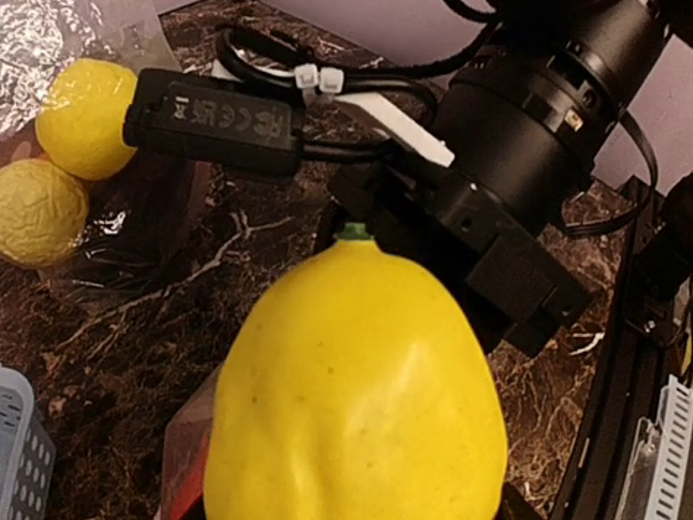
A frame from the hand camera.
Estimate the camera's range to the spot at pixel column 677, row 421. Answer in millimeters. I'd say 393 millimeters.
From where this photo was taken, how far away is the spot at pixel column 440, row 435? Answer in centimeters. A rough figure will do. About 7 centimeters from the camera.
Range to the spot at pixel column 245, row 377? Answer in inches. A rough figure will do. Depth: 3 inches.
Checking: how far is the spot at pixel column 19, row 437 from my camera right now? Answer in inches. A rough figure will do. 8 inches from the camera.
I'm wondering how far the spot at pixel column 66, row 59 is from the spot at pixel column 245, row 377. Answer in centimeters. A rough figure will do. 26 centimeters or so.
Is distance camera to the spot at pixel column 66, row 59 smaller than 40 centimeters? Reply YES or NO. YES
